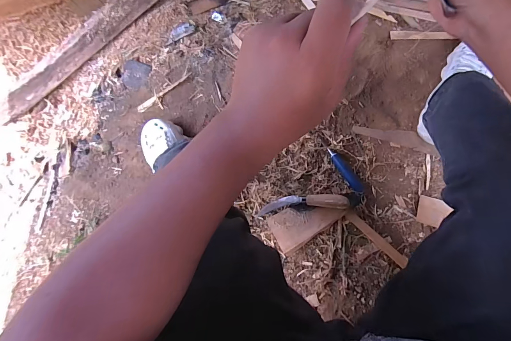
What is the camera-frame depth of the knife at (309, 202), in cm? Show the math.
Edge pixels: (258, 212), (350, 202)
Actual size parallel to the image plane: about 20.3 cm
Size in pixels = sqrt((350 - 258)^2 + (212 - 202)^2) = 93 px
Focal length: about 300 px
Depth = focal length * actual size / size in pixels = 300 * 20.3 / 93 = 65.5 cm
